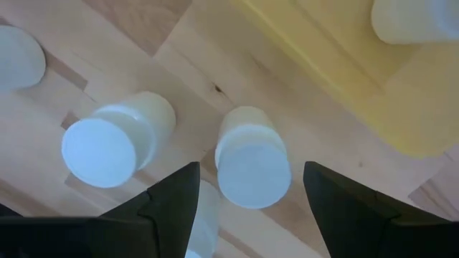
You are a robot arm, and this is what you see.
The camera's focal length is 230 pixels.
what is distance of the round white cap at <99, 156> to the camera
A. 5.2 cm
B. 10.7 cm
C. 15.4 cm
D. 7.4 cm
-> B
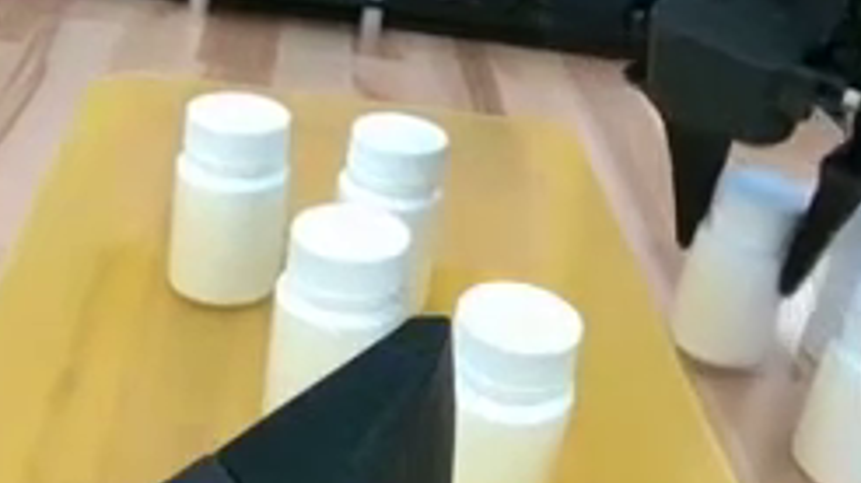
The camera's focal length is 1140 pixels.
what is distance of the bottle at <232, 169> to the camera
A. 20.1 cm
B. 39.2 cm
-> B
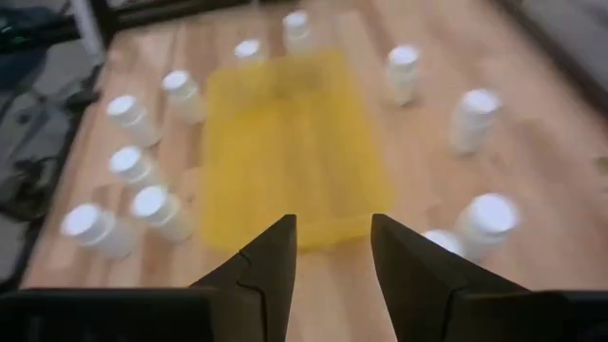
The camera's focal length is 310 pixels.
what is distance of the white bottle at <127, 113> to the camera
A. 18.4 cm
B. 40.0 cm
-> B
